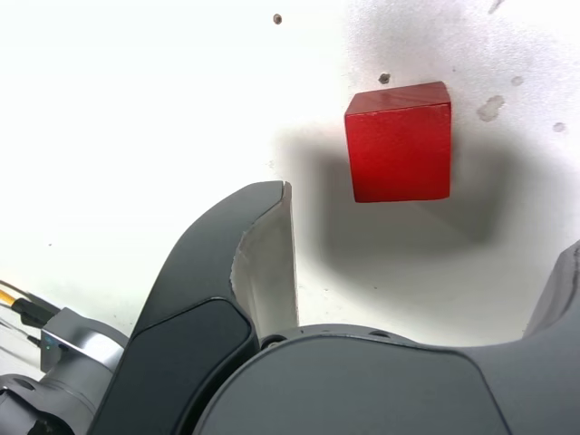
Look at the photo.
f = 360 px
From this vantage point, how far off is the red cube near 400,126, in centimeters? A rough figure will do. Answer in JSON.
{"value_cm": 13}
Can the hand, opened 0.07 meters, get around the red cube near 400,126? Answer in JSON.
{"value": true}
